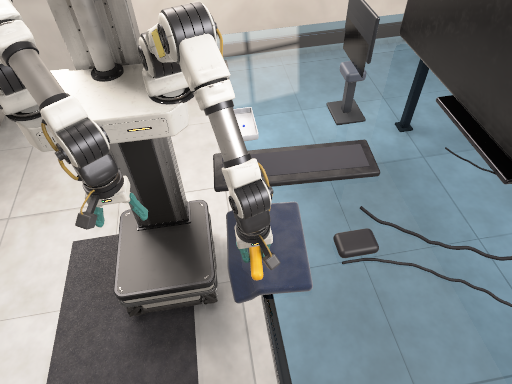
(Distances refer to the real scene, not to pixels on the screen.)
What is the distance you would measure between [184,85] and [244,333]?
1080 millimetres

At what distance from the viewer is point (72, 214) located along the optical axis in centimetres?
204.1

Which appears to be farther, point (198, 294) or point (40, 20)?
point (40, 20)

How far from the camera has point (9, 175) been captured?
225.9 centimetres

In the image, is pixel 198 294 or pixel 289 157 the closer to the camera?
pixel 289 157

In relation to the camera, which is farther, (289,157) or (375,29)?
(289,157)

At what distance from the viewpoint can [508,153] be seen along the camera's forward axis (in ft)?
3.776

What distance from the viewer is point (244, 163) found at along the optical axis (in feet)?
2.114

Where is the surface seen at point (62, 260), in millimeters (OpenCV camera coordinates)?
(-965, 342, 1851)

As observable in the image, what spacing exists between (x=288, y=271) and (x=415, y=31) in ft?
3.995

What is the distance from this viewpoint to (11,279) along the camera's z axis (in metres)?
1.791

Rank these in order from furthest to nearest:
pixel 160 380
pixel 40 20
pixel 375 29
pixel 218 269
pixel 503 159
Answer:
pixel 40 20
pixel 218 269
pixel 160 380
pixel 503 159
pixel 375 29

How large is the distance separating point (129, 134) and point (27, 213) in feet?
4.859

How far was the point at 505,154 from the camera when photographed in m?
1.180

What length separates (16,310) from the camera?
5.533ft

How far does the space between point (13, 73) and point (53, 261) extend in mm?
1273

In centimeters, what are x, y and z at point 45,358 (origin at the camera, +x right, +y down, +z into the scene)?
(-87.6, 69.3, 154.3)

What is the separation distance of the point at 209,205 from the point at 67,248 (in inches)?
29.69

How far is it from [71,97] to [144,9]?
2363 millimetres

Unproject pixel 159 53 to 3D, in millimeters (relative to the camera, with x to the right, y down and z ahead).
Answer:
(-199, -286, 765)

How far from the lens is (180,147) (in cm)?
236.7

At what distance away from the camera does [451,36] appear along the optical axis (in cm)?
133.2

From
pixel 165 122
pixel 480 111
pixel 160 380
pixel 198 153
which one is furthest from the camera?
pixel 198 153
